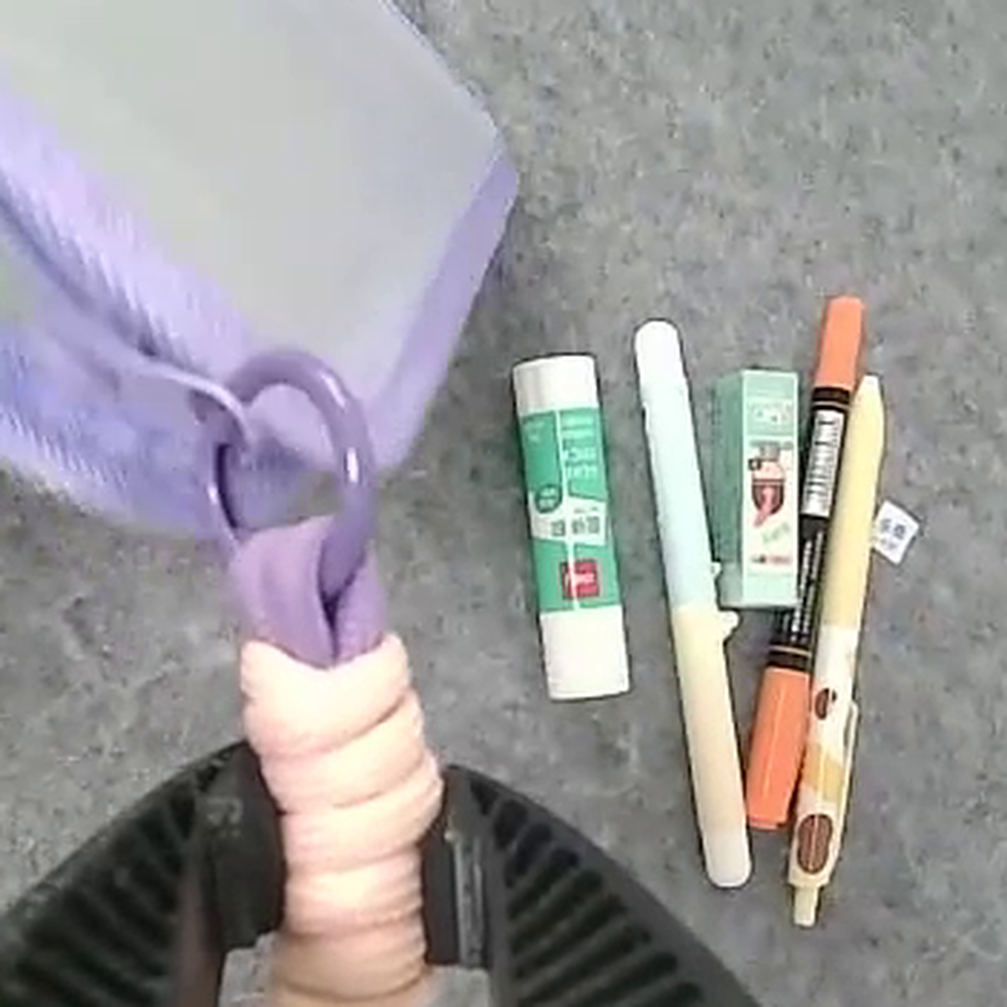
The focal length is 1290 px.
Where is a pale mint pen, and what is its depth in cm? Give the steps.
Location: (689, 603)
Edge pixels: (660, 323), (734, 887)
Size in pixels = √((734 - 660)² + (887 - 323)²) = 569 px
Physical size ≈ 14.2 cm
Depth = focal length · physical size / size in pixels = 1290 · 14.2 / 569 = 32.2 cm
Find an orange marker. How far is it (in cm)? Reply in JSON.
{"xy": [804, 572], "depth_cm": 33.2}
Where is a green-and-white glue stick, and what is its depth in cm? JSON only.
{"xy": [569, 526], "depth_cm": 30.5}
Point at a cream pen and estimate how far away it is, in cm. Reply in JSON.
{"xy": [833, 655], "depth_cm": 33.5}
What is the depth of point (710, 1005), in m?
0.09
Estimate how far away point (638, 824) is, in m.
0.33
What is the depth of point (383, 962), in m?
0.12
